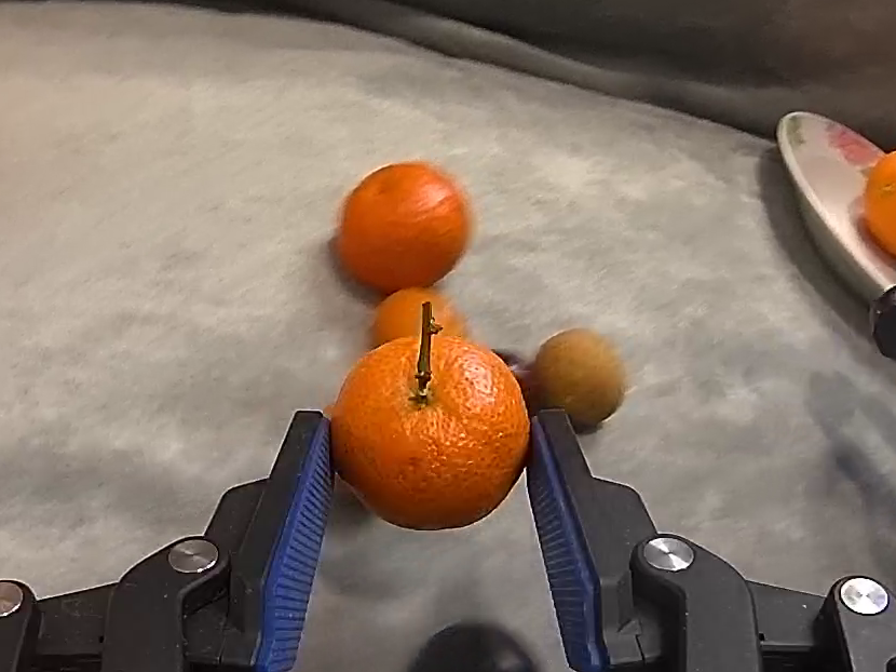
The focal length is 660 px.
Considering only the image's vertical axis, the way the large orange at [404, 226] lies from the big orange at [434, 455] is up.
Pushing the large orange at [404, 226] to the big orange at [434, 455] moves it, in depth from the camera, closer
